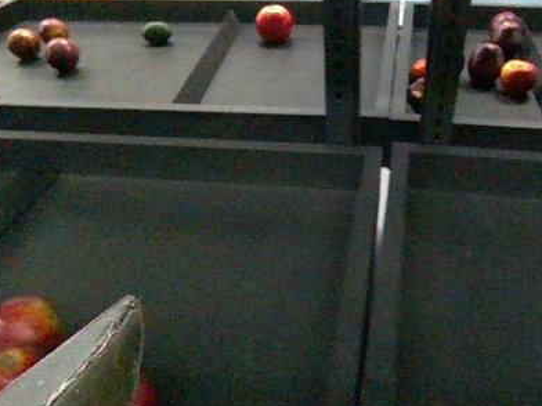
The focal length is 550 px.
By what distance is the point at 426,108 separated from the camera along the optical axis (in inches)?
32.10

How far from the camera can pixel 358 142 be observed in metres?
0.89

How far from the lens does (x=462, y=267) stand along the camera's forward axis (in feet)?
2.35

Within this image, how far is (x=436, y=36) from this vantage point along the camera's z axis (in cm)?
75.3

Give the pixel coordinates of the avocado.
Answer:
(158, 33)

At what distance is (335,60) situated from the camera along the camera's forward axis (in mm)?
810
